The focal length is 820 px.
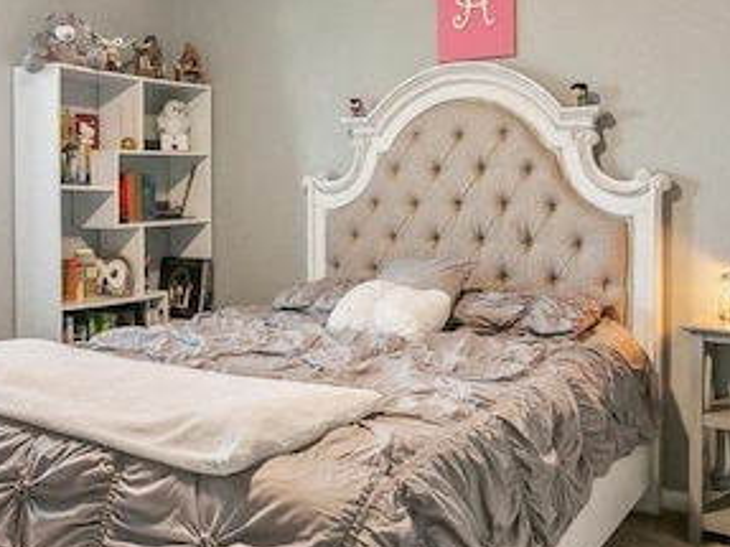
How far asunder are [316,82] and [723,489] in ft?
7.65

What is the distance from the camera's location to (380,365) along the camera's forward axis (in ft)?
7.38

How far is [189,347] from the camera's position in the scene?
96.5 inches

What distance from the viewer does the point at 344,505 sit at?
136cm

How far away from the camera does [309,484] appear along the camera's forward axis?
1398 millimetres

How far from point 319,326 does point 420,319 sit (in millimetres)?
362

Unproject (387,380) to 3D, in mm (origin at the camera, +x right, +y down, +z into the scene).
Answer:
(58, 262, 2081)

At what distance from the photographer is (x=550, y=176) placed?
10.0 ft

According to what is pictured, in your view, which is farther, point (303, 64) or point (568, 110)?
point (303, 64)

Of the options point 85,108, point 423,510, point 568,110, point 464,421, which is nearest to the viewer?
point 423,510

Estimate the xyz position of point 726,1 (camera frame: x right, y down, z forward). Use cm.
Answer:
(126, -95, 280)

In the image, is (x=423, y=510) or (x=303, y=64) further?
(x=303, y=64)

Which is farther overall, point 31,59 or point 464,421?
point 31,59

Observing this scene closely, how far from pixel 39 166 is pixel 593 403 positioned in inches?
93.9

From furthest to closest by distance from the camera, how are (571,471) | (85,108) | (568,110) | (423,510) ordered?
(85,108), (568,110), (571,471), (423,510)

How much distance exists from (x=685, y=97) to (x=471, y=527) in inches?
78.5

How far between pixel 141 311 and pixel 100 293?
24 centimetres

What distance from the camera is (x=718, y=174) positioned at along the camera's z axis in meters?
2.86

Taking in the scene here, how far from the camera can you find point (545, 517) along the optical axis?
5.98 feet

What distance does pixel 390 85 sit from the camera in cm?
351

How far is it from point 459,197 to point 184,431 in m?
1.96

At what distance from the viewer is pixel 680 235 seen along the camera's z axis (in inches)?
116

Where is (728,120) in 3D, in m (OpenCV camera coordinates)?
(1.27, -0.54, 2.83)
